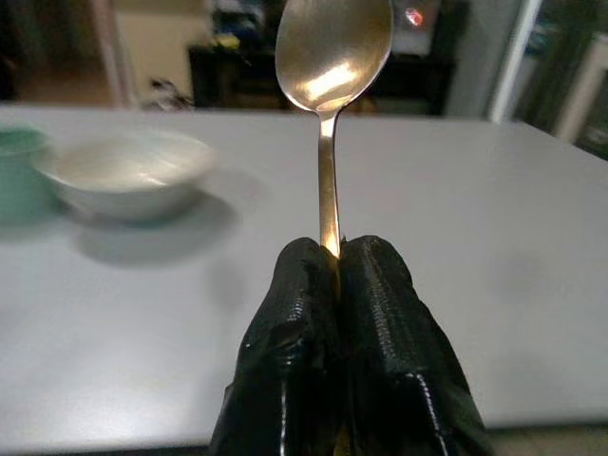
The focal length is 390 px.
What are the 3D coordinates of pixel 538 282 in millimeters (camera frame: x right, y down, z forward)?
(224, 57, 368)

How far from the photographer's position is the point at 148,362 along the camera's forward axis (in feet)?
0.864

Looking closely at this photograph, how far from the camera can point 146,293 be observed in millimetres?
324

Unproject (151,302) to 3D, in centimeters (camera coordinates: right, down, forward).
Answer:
(-12.4, 6.5, 31.4)

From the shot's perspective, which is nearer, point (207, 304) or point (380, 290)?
point (380, 290)

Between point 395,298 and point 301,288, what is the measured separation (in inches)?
0.68

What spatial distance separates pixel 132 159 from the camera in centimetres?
44.0

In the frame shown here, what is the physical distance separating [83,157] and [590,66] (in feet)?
4.564

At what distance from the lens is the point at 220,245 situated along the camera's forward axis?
0.390 metres

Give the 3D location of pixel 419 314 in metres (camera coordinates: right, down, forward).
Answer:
(0.020, 0.016, 0.067)

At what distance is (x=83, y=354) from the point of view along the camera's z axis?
0.266m

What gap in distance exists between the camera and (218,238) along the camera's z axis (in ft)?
1.309

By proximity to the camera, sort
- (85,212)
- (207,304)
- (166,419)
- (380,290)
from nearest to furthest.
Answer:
(380,290) → (166,419) → (207,304) → (85,212)

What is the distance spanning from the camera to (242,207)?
0.454m

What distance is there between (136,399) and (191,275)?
12.6 centimetres

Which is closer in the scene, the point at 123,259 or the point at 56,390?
the point at 56,390

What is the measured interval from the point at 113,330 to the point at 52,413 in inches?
2.66

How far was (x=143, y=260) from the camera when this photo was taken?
0.362m

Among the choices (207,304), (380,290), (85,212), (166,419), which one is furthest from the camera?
(85,212)

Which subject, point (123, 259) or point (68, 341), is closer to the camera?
point (68, 341)

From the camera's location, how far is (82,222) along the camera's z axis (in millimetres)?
406

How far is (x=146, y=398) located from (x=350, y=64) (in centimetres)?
22.8

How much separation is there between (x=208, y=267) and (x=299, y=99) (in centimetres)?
25.4
